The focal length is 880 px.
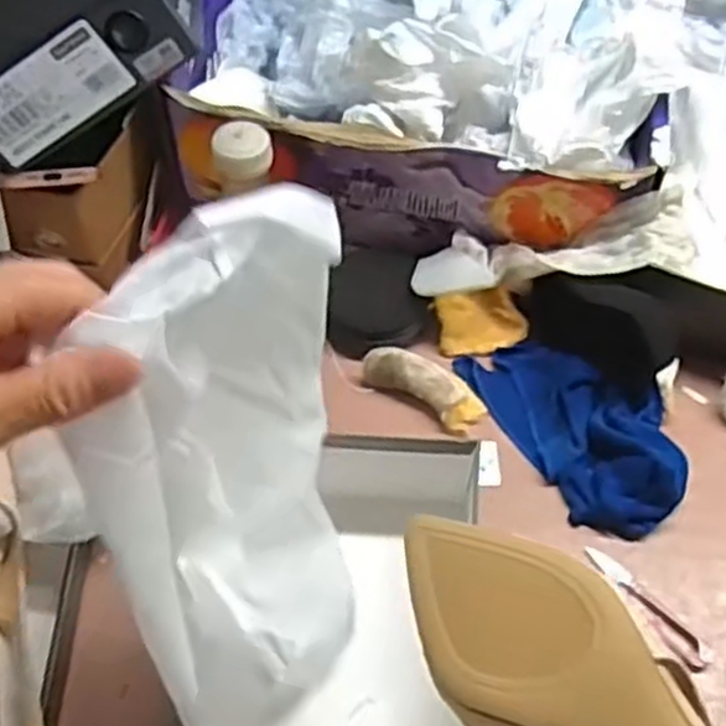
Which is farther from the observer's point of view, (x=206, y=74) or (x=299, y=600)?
(x=206, y=74)

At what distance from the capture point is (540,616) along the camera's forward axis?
0.348 meters

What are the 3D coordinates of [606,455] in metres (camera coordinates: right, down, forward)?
(0.178, 0.067, 0.639)

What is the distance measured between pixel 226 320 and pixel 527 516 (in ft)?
1.093

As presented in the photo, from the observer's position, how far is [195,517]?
0.407 metres

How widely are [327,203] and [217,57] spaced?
0.417 metres

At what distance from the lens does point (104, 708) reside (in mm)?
583

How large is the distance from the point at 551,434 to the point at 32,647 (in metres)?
0.373

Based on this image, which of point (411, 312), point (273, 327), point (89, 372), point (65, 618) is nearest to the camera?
point (89, 372)

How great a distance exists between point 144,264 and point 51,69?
1.039 ft

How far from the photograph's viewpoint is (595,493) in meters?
0.632

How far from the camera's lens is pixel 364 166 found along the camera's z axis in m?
0.698

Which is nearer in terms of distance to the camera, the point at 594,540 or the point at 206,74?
the point at 594,540

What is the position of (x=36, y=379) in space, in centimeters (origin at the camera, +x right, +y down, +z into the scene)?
(-10.5, 0.5, 29.9)

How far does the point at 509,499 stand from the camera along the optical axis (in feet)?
2.150

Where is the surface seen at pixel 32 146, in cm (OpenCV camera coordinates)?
(-22.2, -14.8, 61.3)

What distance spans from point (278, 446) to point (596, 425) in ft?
0.972

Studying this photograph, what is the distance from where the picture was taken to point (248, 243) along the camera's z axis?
1.148ft

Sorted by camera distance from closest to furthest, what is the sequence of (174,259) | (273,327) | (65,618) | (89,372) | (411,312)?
1. (89,372)
2. (174,259)
3. (273,327)
4. (65,618)
5. (411,312)

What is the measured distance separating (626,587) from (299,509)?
10.72 inches

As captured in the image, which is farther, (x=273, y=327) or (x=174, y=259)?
(x=273, y=327)

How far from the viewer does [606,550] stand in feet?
2.047

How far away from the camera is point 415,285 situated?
70.0cm
